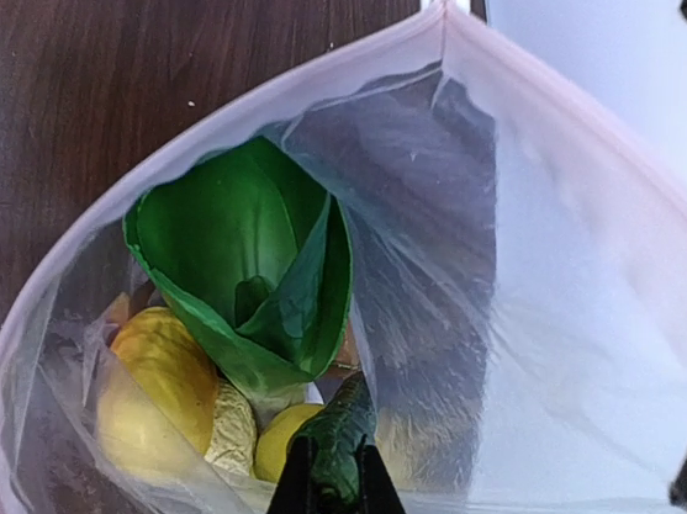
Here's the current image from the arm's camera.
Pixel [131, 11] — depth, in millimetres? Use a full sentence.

Measured from the camera, pixel [131, 11] is 234mm away.

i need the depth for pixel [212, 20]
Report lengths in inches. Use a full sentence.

Along the camera's viewing axis, pixel [212, 20] is 10.8in out.

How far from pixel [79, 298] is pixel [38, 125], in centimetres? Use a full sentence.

From pixel [38, 125] to pixel [79, 298] it is 11.6cm.

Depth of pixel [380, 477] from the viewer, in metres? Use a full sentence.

The z-distance from the camera to pixel [380, 477] is 0.077m.

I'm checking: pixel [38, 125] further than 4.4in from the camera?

Yes

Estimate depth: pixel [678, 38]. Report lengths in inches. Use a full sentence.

In this image, the depth of pixel [678, 38] is roughly 13.9in.

